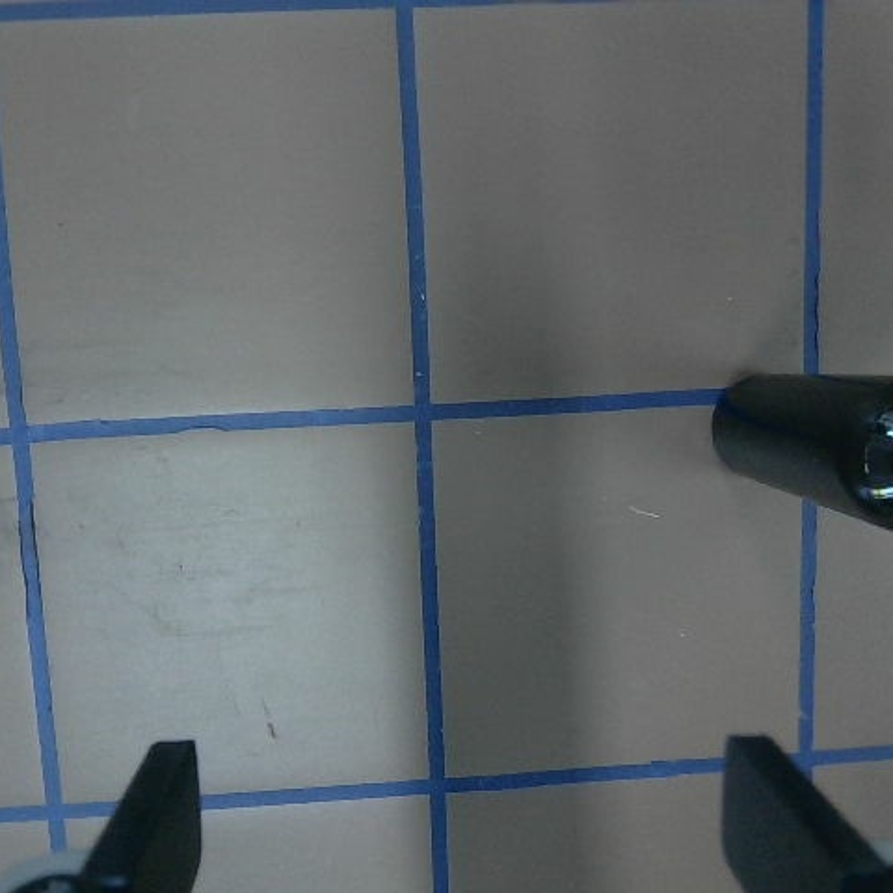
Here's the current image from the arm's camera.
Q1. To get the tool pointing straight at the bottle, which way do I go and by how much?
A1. The move is 20.0 cm right and 3.2 cm up.

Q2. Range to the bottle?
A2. I'd estimate 37.6 cm.

